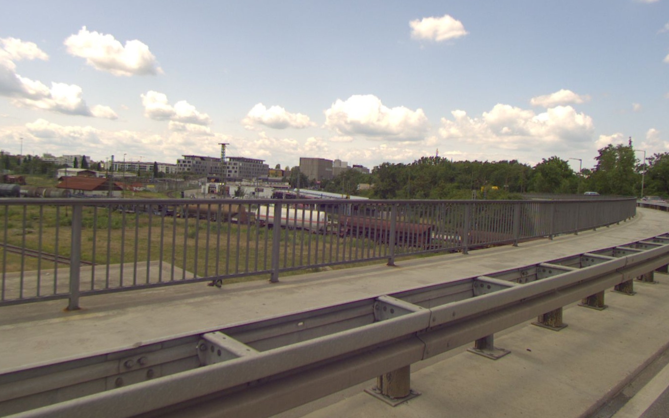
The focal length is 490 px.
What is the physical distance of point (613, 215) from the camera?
1862 cm

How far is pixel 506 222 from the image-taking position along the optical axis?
10.7 metres

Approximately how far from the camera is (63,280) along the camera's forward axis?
38186 mm

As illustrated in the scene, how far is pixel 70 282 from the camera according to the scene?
37876mm

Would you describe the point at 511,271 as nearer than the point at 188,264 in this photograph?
Yes

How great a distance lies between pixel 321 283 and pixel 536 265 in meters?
36.0

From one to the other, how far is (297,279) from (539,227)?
34192 millimetres

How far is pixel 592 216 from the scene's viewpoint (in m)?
15.9

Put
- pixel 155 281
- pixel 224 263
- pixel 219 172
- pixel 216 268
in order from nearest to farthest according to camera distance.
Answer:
pixel 155 281 → pixel 216 268 → pixel 224 263 → pixel 219 172

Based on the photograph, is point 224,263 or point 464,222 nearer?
point 464,222

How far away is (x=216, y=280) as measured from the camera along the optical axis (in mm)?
43016

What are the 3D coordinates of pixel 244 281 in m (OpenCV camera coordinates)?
(-8.05, 6.15, 42.97)

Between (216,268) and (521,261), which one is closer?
(521,261)

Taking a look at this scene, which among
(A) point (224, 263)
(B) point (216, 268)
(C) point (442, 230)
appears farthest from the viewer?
(A) point (224, 263)

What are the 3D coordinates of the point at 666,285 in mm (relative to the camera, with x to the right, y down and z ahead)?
(4908, 1091, 7752)

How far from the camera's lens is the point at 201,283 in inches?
1670

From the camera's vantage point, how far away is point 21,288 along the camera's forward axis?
35356 millimetres

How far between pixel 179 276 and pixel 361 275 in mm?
17637

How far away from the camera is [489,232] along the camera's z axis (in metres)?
10.1

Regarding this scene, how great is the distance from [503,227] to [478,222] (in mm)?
1174

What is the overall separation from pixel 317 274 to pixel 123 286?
721 inches

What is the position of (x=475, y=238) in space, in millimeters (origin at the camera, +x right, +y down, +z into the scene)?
(2655, 536, 9581)

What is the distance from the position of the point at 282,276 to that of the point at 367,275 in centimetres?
896
